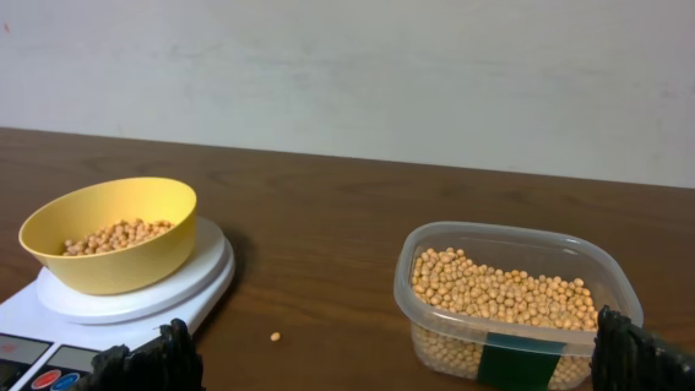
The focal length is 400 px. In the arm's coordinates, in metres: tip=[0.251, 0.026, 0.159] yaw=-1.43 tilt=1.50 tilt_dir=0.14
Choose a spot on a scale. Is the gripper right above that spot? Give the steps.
Scale: at (63, 324)
Going straight down, the gripper lands: below the picture
Offset right in the picture ≈ -0.235 m
Offset up in the picture ≈ 0.150 m
Picture right, in the arm's axes = (cos(yaw), sin(yaw)) = (cos(-1.43), sin(-1.43)) = (0.140, -0.990)
Picture up, in the arm's axes = (-sin(yaw), cos(yaw)) = (0.990, 0.140)
Move = offset right · picture right + offset up · picture up = -0.235 · (0.140, -0.990) + 0.150 · (0.990, 0.140) = (0.116, 0.254) m
Goal = tip + move = (0.251, 0.026) + (0.116, 0.254) = (0.367, 0.280) m
Length of the move = √(0.116² + 0.254²) = 0.279 m
Lined up (within 0.02 m)? 0.279 ≥ 0.02, so no
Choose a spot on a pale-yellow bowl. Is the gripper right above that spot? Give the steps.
Pale-yellow bowl: at (152, 200)
Going straight down, the gripper lands: below the picture
Offset right in the picture ≈ -0.210 m
Offset up in the picture ≈ 0.252 m
Picture right, in the arm's axes = (cos(yaw), sin(yaw)) = (cos(-1.43), sin(-1.43)) = (0.140, -0.990)
Picture up, in the arm's axes = (-sin(yaw), cos(yaw)) = (0.990, 0.140)
Move = offset right · picture right + offset up · picture up = -0.210 · (0.140, -0.990) + 0.252 · (0.990, 0.140) = (0.220, 0.243) m
Goal = tip + move = (0.251, 0.026) + (0.220, 0.243) = (0.471, 0.269) m
Length of the move = √(0.220² + 0.243²) = 0.328 m
Lined up (within 0.02 m)? 0.328 ≥ 0.02, so no
